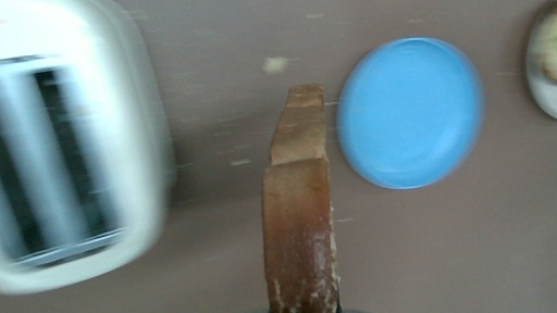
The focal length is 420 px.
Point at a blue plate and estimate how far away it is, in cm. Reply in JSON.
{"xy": [411, 112], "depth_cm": 56.8}
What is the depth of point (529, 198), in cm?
68.0
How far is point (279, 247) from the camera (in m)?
0.119
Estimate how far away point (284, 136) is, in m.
0.162
